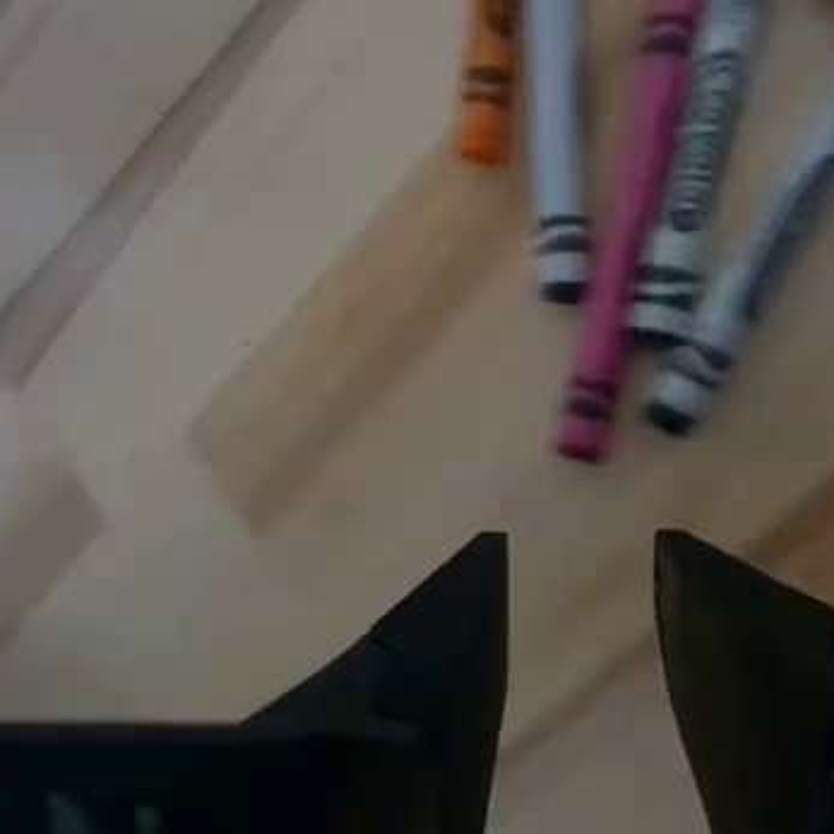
The TCP, moving up or down in the tool frame to center on the orange crayon near column 484, row 121, needs to go 6.1cm up.
Centering the tool tip on the orange crayon near column 484, row 121 calls for a sideways translation of 1.7cm left.
Looking down the gripper's axis, the fingertips are behind the orange crayon near column 484, row 121 by 5.2cm.
The magenta crayon near column 611, row 253 has a depth from the camera of 13.0cm.
Lining the jaws up with the magenta crayon near column 611, row 253 requires a translation of 0.4cm right and 4.0cm up.
